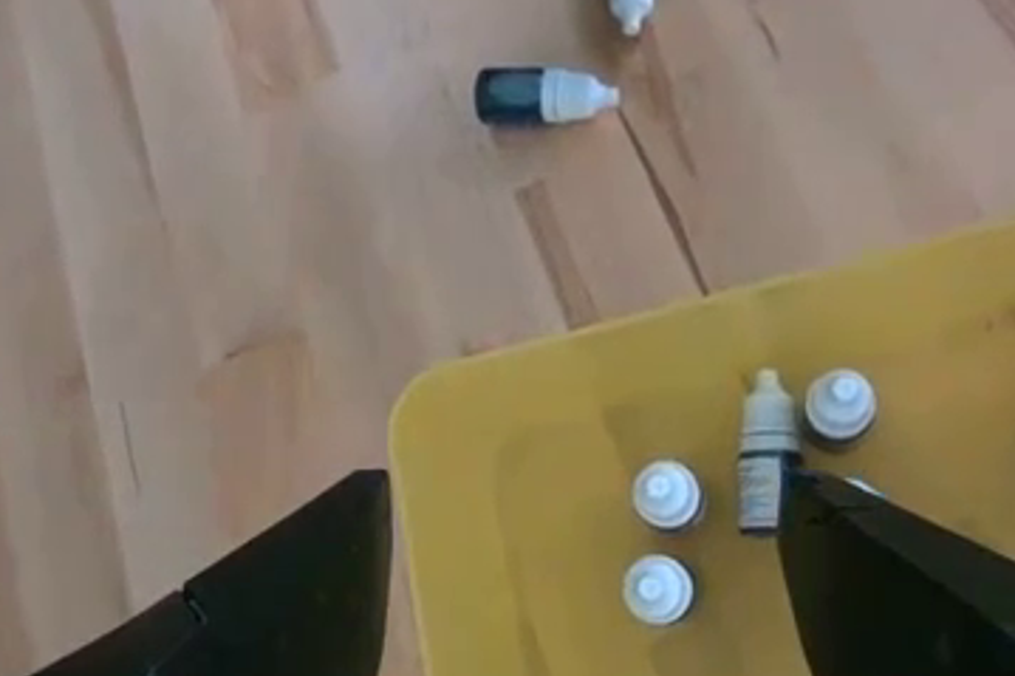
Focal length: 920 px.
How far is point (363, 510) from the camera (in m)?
0.092
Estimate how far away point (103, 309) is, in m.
0.355
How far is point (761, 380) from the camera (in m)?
0.271
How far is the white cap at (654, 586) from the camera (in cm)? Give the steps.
True span ≈ 1.8 cm
Endpoints: (633, 565), (683, 615)
Span in pixels = √((683 - 633)² + (615 - 565)²) = 71 px
Depth = focal length × true span / span in pixels = 920 × 1.8 / 71 = 23.3 cm
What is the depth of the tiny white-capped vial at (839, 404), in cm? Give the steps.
True span ≈ 2.1 cm
Endpoints: (839, 369), (839, 448)
Span in pixels = 448 - 369 = 79 px
Depth = focal length × true span / span in pixels = 920 × 2.1 / 79 = 24.5 cm
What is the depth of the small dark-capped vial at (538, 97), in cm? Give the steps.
True span ≈ 4.8 cm
Endpoints: (476, 97), (617, 97)
Span in pixels = 617 - 476 = 141 px
Depth = focal length × true span / span in pixels = 920 × 4.8 / 141 = 31.3 cm
